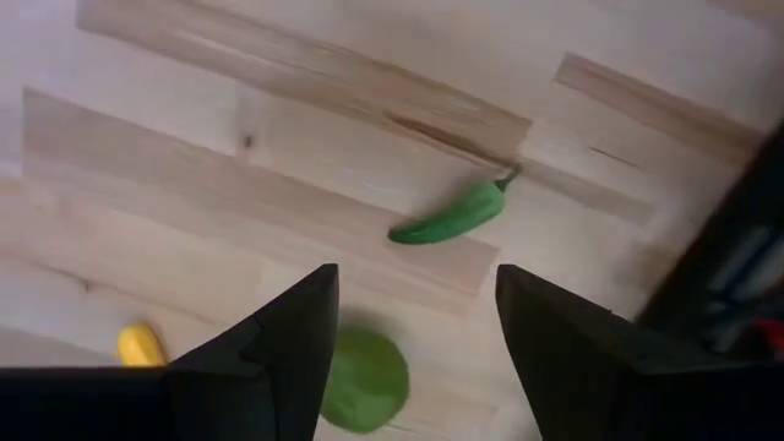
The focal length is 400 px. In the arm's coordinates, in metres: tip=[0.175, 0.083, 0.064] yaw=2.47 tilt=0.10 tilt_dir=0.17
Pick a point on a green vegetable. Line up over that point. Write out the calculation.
Green vegetable: pixel (478, 207)
Where the gripper would land: (424, 189)
Offset right in the image ≈ 0.022 m
Offset up in the image ≈ -0.004 m
Image right, in the arm's axes = (cos(yaw), sin(yaw)) = (cos(2.47), sin(2.47)) = (-0.783, 0.622)
Image up, in the arm's axes = (-sin(yaw), cos(yaw)) = (-0.622, -0.783)
Move = offset right · image right + offset up · image up = 0.022 · (-0.783, 0.622) + (-0.004) · (-0.622, -0.783) = (-0.015, 0.017) m
Goal = tip + move = (0.175, 0.083) + (-0.015, 0.017) = (0.160, 0.100) m
Distance to move = √((-0.015)² + 0.017²) = 0.023 m
Lined up to begin with (within 0.02 m)? 0.023 ≥ 0.02, so no
